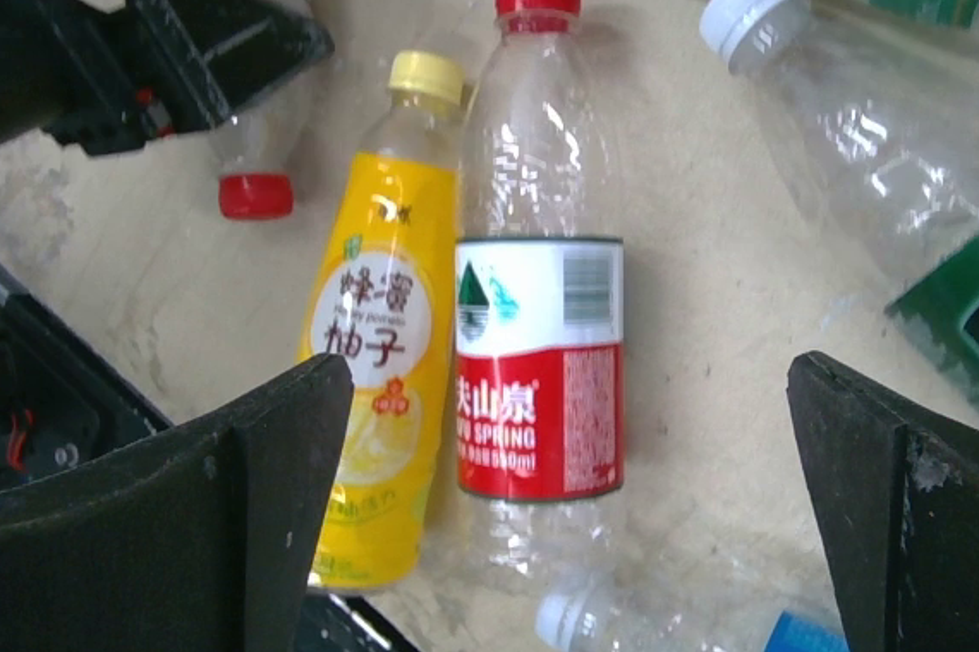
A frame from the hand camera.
Q1. Compared with the jaws, is the red-and-white label @ 538,285 on the left or the right?
A) left
B) right
A1. A

Q2. Are my finger tips less than 23 centimeters off from the yellow bottle?
A) No
B) Yes
A2. B

Q3. Distance from the jaw tips to the red-and-white label @ 538,285 along the approach axis?
A) 3.9 centimeters
B) 7.6 centimeters
A3. B

